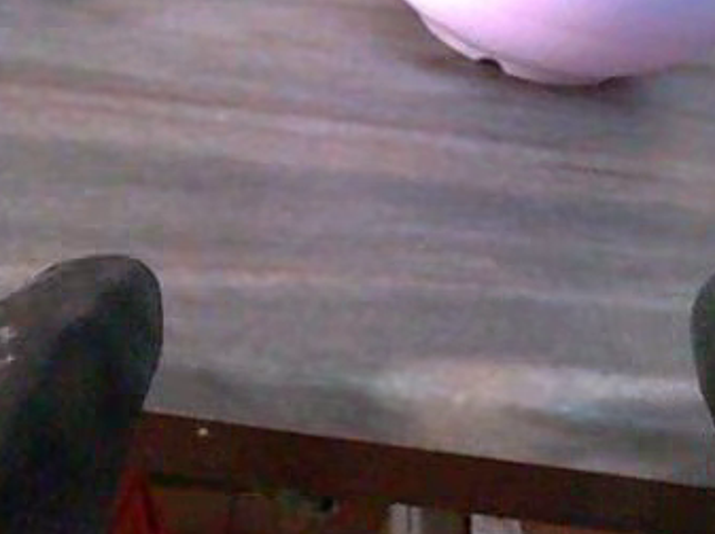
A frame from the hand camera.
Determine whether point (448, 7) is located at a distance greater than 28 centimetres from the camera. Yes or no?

No.

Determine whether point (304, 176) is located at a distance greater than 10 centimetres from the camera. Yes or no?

Yes.

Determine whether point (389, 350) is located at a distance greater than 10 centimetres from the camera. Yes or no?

Yes.

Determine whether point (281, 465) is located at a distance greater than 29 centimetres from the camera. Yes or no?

No.

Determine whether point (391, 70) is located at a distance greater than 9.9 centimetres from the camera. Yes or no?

Yes.

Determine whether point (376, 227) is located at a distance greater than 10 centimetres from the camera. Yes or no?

Yes.

